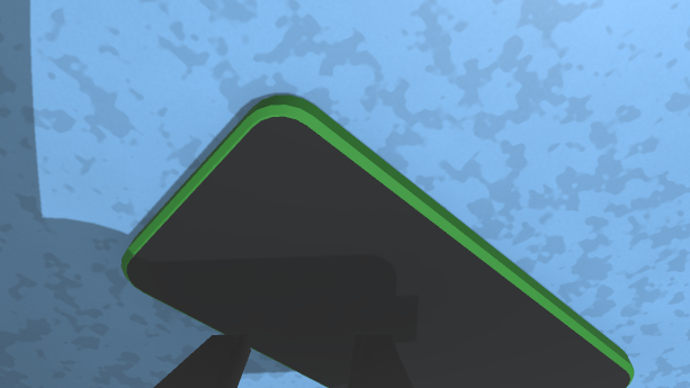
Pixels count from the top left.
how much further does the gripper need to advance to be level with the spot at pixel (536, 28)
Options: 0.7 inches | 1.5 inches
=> 0.7 inches
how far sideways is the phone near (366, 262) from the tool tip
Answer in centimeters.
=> right: 1.5 centimeters
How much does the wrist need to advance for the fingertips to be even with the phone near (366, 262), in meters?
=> 0.012 meters
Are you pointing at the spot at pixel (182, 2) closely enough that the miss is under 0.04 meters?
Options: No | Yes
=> No
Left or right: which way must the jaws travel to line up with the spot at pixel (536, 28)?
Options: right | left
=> right
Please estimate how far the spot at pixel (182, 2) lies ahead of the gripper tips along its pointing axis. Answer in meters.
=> 0.012 meters
